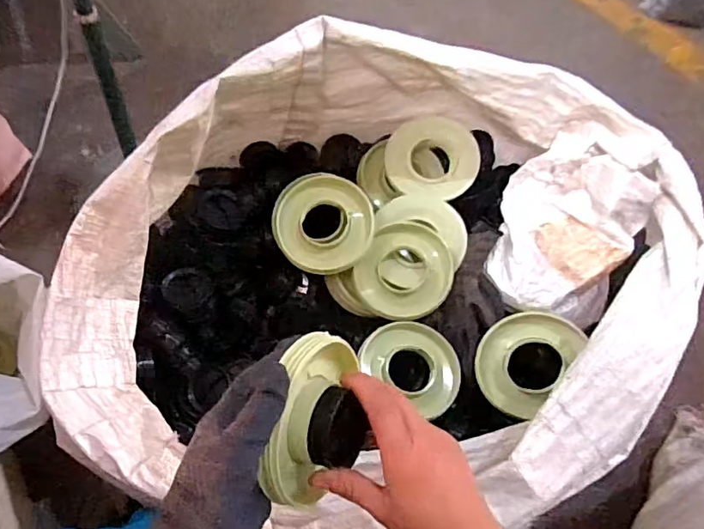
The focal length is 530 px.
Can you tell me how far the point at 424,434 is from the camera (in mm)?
361

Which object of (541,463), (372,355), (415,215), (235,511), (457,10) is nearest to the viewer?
(235,511)

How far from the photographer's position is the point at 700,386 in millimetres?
1358

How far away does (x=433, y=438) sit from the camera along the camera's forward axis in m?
0.36

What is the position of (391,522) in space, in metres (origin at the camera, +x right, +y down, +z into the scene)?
(0.026, 0.173, 0.347)

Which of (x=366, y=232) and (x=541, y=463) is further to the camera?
(x=366, y=232)

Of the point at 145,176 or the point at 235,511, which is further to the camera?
the point at 145,176

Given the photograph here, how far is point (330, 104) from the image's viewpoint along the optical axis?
764mm

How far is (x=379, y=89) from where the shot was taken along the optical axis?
77.7 cm

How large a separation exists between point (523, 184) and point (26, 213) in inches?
47.46

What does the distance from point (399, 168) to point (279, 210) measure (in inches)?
7.86

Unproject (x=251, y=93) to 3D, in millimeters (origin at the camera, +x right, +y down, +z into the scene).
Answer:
(-126, -205, 665)

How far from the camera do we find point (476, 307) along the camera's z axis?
0.72 metres

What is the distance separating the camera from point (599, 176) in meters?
0.73

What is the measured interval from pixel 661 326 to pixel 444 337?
232 millimetres

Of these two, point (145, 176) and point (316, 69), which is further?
point (316, 69)

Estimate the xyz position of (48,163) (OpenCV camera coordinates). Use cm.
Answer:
(-79.3, -26.4, 132.6)

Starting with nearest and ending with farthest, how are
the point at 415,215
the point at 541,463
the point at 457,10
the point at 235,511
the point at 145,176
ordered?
the point at 235,511, the point at 541,463, the point at 145,176, the point at 415,215, the point at 457,10

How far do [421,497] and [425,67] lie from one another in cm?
52.1

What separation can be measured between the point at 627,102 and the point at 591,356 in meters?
1.51

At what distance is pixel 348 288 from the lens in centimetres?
75.6

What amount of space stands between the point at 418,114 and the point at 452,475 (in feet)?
1.92

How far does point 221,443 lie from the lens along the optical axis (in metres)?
0.31
